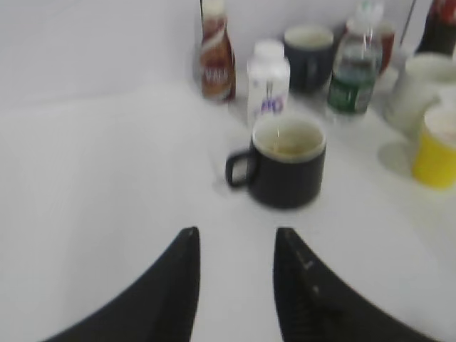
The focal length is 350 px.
**If a spotlight sweeping sideways lit the cup at 283,157 first and then the white mug at 420,87, which way was it moving, right or left?
a) right
b) left**
a

**Hit the white mug at 420,87 sideways toward the farthest side edge of the frame. Which way is that, right or left?
a) left
b) right**
a

